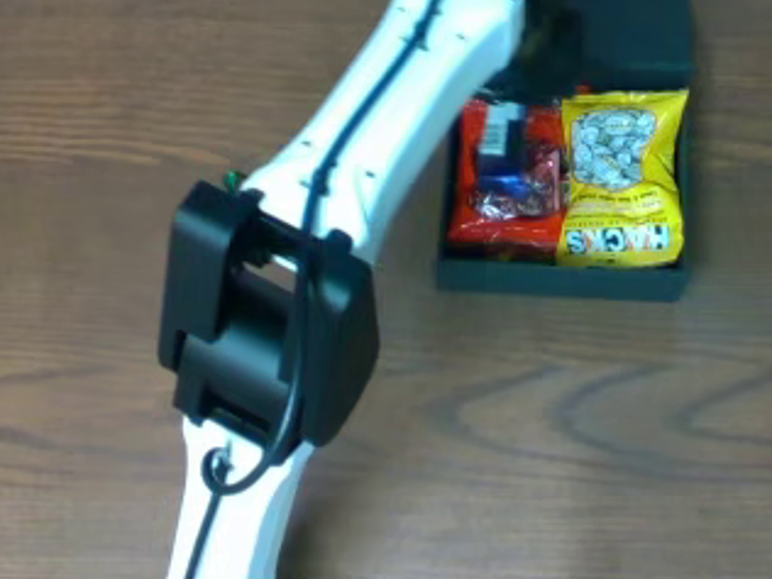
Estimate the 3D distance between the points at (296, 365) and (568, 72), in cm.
34.0
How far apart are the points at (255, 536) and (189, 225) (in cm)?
19.9
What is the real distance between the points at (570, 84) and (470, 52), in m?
0.218
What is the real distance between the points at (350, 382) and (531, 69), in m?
0.290
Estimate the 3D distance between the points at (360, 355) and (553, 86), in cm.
29.6
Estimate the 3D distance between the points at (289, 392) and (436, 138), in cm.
14.8
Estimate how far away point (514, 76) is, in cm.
76.3
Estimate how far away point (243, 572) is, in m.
0.619
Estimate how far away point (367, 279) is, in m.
0.501
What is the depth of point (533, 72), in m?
0.770
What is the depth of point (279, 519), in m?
0.637
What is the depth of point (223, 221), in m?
0.499
